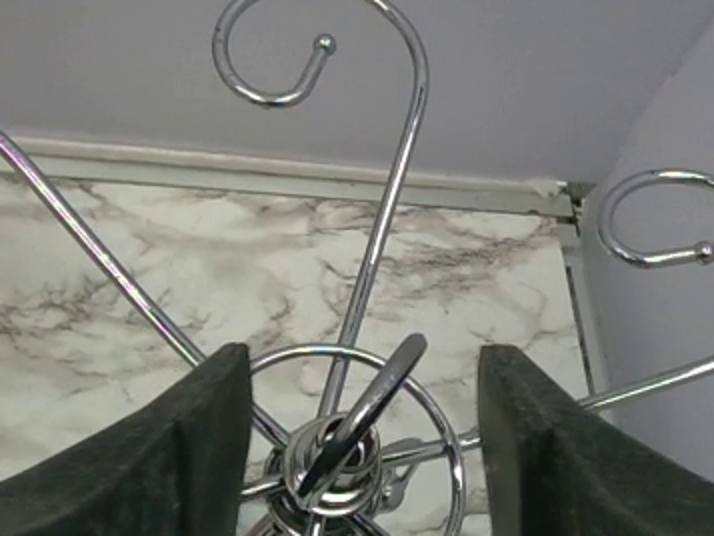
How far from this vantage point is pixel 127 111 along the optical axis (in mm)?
556

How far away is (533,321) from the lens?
56.6 cm

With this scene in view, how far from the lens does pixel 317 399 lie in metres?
0.51

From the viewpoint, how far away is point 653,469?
0.280ft

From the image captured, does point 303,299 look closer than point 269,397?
No

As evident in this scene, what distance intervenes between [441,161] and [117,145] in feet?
0.79

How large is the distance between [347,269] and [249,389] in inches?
16.39

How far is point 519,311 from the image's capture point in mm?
568

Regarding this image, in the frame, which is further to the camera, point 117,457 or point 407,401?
point 407,401

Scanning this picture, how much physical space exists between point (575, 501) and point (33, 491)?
0.06 meters

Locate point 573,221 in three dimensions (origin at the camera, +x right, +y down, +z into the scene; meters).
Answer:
(0.178, -0.039, 0.640)

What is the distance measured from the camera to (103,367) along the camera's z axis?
493 mm

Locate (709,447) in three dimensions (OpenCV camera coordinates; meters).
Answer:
(0.225, 0.114, 0.489)

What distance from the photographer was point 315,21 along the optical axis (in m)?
0.49

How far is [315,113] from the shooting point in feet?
1.85

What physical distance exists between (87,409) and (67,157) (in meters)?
0.19

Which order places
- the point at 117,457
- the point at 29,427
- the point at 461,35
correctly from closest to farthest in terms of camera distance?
1. the point at 117,457
2. the point at 29,427
3. the point at 461,35

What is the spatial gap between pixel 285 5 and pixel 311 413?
9.98 inches

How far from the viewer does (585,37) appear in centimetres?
51.3

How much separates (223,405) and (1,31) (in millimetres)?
451

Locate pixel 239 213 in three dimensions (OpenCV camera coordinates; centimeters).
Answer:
(-8.3, -3.9, 56.7)

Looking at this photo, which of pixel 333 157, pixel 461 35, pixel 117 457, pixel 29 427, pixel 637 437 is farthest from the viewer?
pixel 333 157
